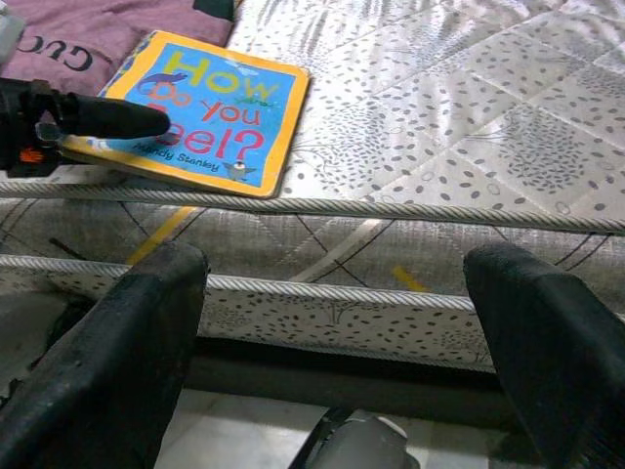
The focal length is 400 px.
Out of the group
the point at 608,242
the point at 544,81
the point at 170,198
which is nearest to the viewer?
the point at 608,242

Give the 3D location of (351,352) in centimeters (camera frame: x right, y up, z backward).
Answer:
(4.2, -13.2, -43.7)

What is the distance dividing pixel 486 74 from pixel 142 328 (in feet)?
1.391

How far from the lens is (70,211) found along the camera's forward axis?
33.8 centimetres

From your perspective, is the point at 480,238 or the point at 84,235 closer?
the point at 480,238

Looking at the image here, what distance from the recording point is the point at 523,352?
0.249 ft

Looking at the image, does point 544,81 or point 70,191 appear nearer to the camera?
point 70,191

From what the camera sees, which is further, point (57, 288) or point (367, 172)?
point (57, 288)

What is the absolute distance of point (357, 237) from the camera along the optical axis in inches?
11.98

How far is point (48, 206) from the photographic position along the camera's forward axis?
0.340 metres

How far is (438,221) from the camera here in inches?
11.57

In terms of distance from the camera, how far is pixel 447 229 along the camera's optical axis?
0.292 meters

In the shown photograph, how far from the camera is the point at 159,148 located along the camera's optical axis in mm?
326

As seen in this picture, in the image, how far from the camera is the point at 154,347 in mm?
68

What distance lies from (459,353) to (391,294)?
0.128m

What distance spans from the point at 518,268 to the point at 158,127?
0.307 metres

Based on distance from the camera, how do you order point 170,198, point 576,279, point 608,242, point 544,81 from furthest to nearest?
point 544,81, point 170,198, point 608,242, point 576,279

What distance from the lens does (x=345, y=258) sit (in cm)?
31.2

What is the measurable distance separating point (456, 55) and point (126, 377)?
1.489ft

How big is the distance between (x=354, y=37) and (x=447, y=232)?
0.286m

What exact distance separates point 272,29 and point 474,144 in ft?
0.979

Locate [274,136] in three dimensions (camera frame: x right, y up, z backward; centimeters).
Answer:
(-3.4, 8.6, -35.7)

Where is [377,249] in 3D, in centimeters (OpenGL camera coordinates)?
(4.9, -1.4, -30.4)
